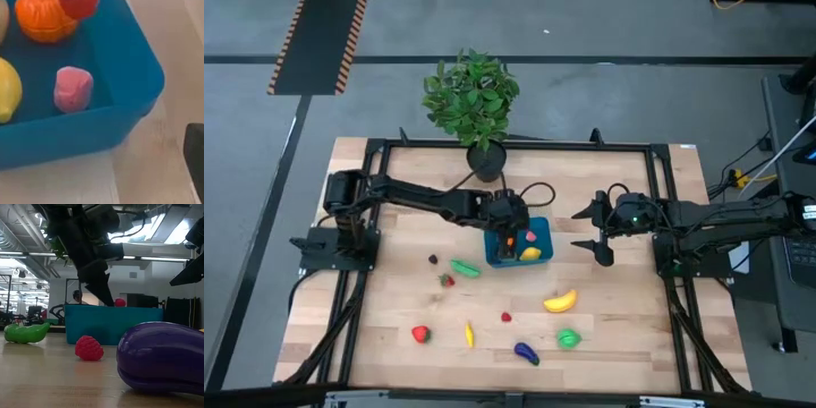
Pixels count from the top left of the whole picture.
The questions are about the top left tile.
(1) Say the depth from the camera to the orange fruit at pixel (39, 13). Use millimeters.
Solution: about 277 mm
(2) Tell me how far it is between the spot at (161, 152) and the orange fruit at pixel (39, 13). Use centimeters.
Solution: about 13.4 cm
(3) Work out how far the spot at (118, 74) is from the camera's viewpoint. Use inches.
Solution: about 10.9 in
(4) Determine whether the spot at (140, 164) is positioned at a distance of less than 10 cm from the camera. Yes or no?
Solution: no
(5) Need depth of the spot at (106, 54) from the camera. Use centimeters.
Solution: about 29.3 cm
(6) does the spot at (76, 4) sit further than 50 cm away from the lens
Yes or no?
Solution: no
